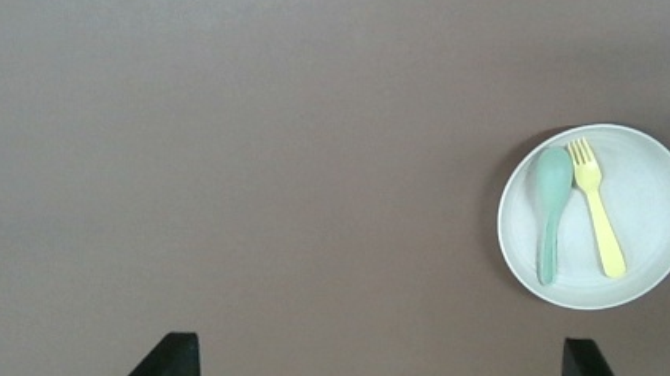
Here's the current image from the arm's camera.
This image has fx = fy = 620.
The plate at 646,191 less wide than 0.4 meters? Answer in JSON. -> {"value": true}
